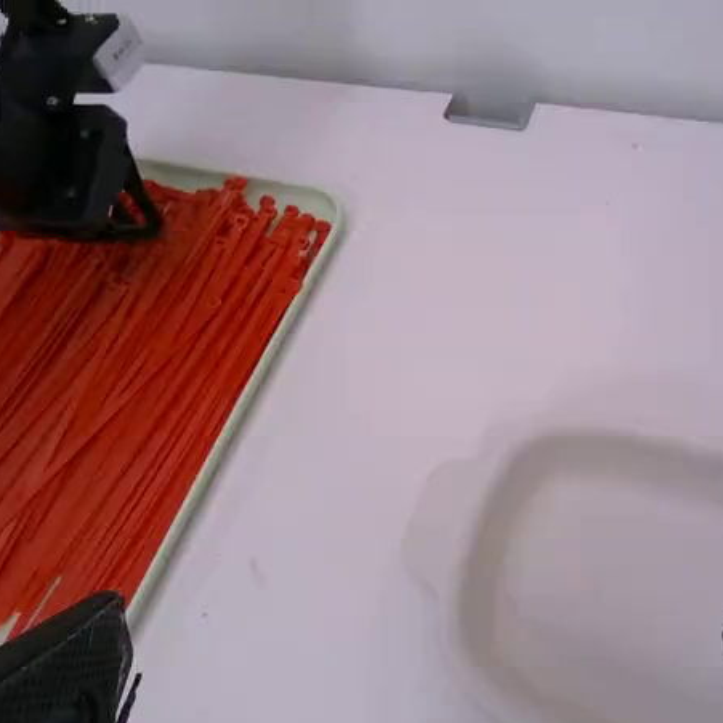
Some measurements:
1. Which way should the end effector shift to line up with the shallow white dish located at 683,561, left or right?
right
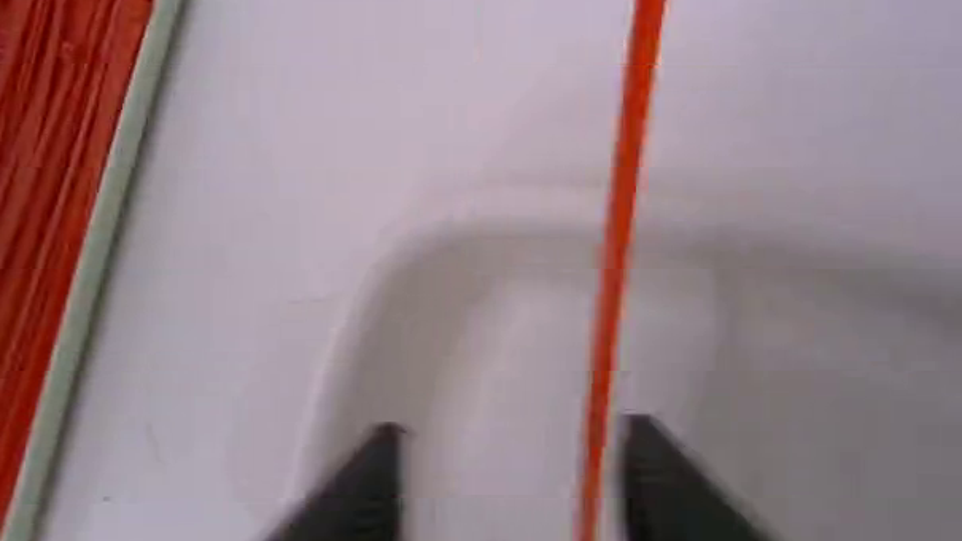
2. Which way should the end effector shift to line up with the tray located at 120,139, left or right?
left
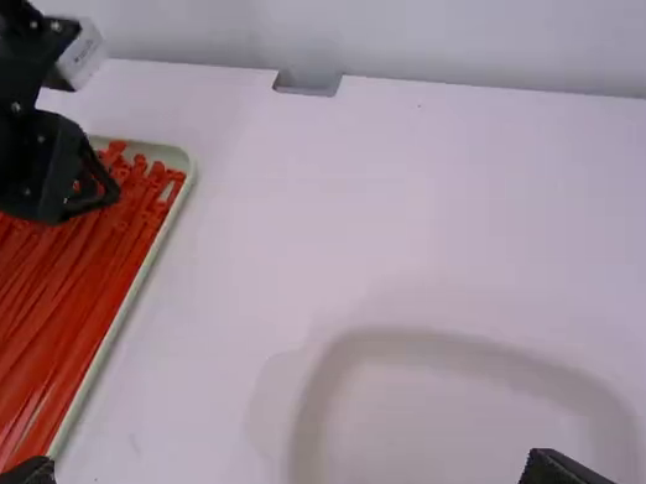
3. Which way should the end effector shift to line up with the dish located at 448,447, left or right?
right
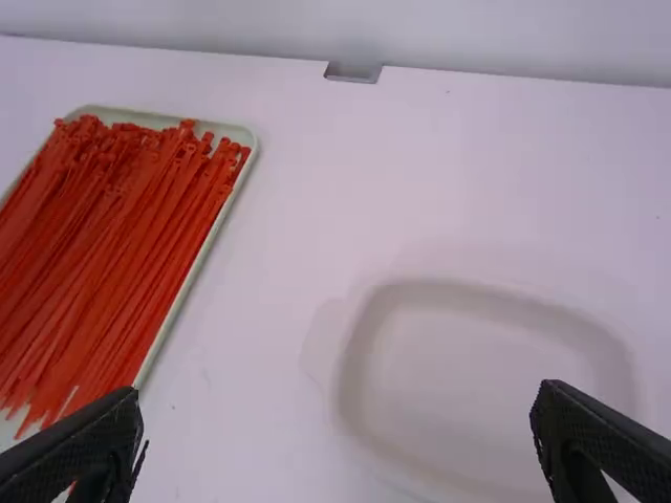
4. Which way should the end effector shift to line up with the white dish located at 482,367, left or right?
right
